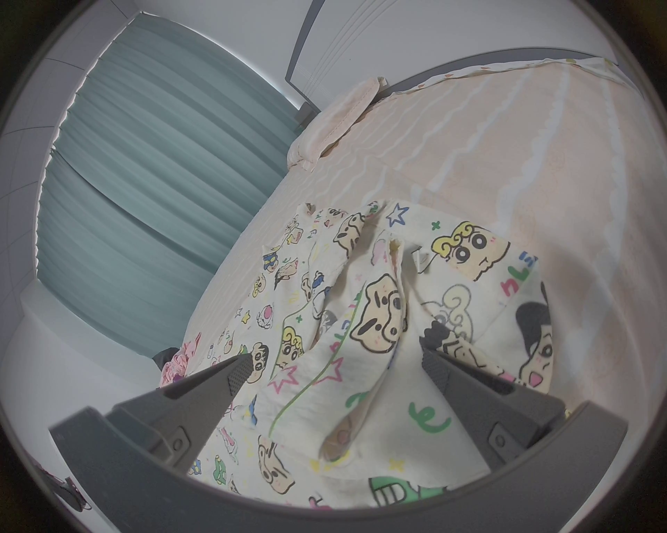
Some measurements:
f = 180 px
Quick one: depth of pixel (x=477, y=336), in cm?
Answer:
6.8
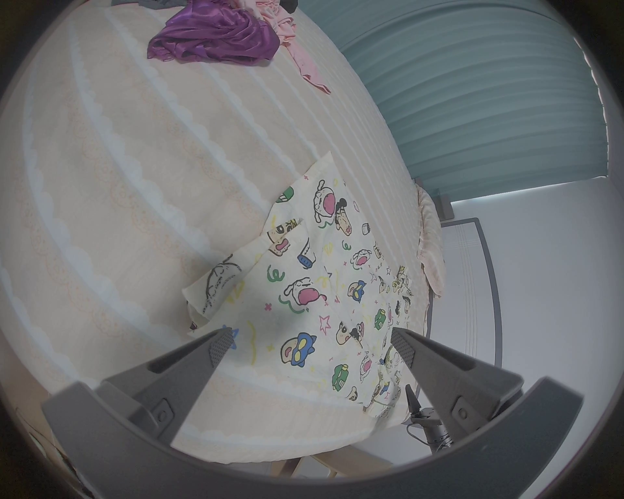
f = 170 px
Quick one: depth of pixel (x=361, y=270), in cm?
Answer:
29.9
